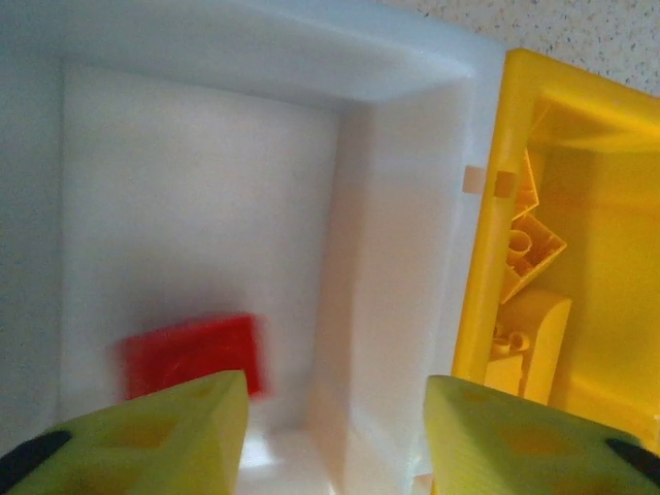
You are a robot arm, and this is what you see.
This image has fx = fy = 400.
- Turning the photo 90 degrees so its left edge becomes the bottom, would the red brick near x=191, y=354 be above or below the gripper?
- below
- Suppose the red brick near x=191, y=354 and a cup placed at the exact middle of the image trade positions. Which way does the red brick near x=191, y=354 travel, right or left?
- right
